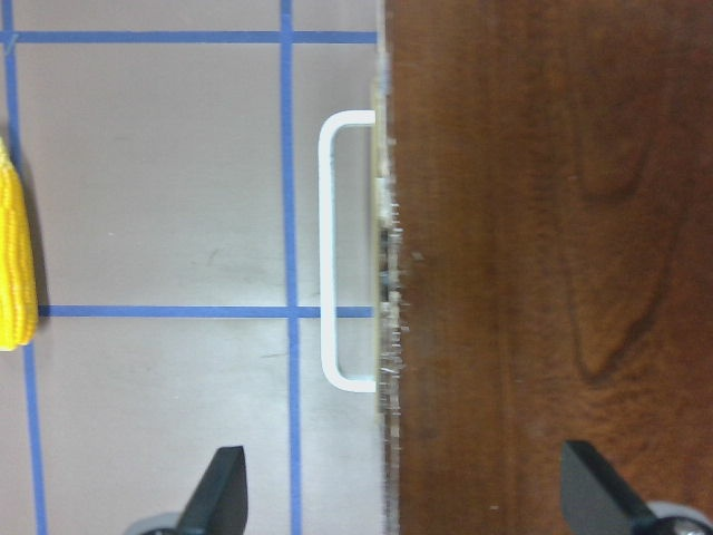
how much further does the gripper need to advance to be level with the white bent metal handle
6.0 in
My hand camera: how far up or down to the white bent metal handle from my aim?
5.1 in up
Relative to the gripper, how far over to the left or right is the white bent metal handle?
0.6 in to the left
